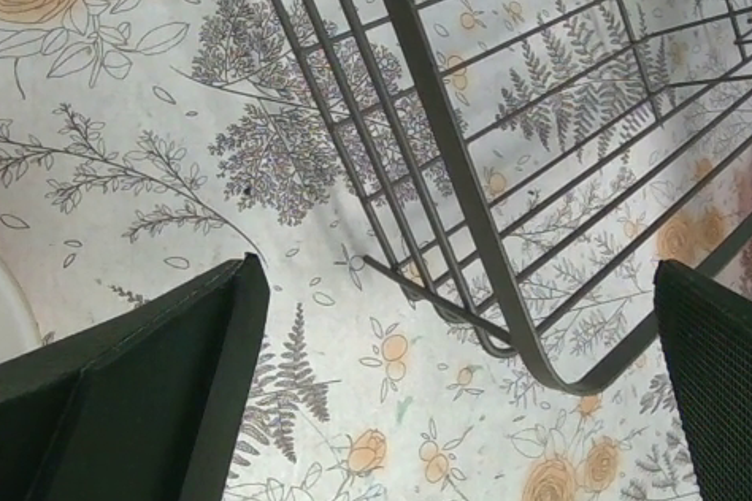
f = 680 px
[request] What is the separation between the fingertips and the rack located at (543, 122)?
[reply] 22.1 cm
